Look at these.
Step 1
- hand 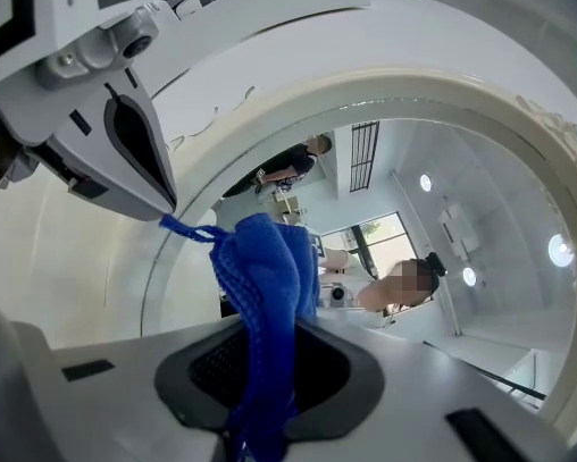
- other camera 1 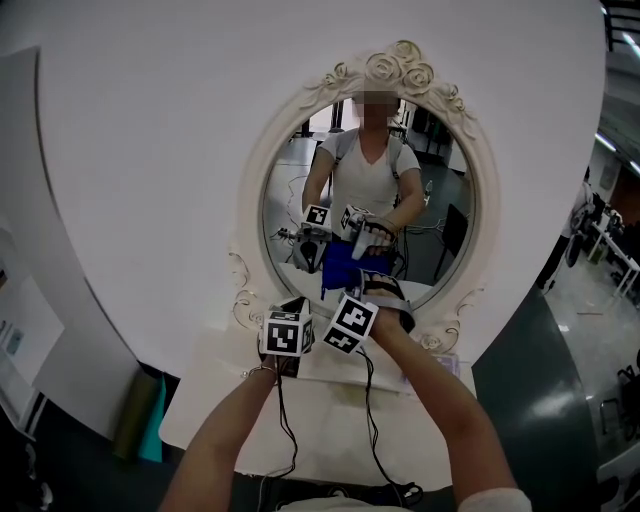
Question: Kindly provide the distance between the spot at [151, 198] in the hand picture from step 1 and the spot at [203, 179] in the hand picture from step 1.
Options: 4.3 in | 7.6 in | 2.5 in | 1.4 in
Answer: 4.3 in

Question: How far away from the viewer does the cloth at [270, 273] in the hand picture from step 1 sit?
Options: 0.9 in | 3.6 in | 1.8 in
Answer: 3.6 in

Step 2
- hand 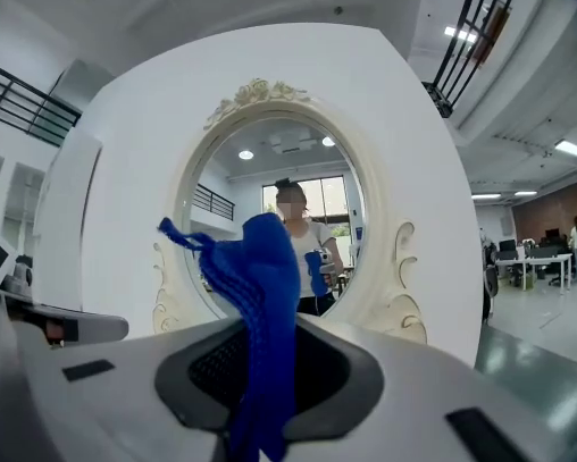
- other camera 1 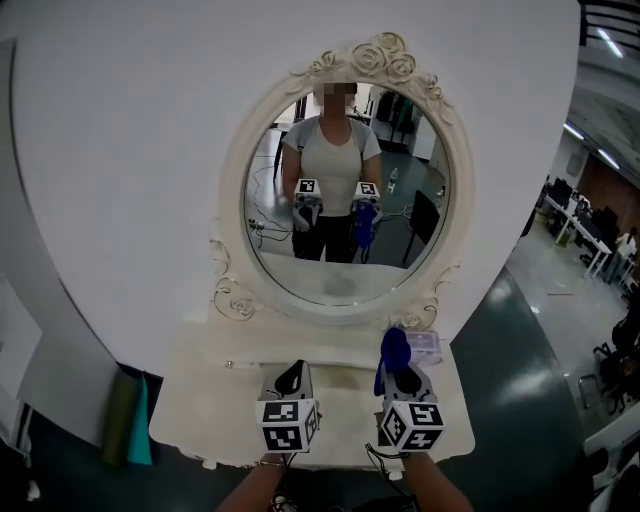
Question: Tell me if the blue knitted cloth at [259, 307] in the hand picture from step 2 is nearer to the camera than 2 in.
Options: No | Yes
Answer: No

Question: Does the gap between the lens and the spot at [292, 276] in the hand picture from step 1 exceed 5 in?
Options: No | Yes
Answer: No

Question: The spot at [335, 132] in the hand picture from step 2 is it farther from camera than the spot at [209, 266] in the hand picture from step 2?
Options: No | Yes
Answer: Yes

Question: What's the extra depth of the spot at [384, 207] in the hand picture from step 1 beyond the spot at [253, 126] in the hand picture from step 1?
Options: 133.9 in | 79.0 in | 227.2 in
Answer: 227.2 in

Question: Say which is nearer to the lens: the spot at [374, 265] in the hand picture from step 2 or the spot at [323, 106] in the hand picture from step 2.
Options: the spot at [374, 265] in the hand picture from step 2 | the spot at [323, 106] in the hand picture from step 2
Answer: the spot at [374, 265] in the hand picture from step 2

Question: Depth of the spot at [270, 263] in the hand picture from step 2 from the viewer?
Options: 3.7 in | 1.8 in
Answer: 3.7 in

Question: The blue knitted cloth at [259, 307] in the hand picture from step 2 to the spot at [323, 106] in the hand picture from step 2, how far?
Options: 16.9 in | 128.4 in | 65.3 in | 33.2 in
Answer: 16.9 in

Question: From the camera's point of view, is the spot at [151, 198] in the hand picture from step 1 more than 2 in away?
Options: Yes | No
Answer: Yes

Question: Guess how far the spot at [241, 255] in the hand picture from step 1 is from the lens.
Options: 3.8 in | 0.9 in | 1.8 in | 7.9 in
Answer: 3.8 in

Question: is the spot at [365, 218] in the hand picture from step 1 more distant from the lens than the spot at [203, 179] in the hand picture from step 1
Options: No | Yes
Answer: Yes

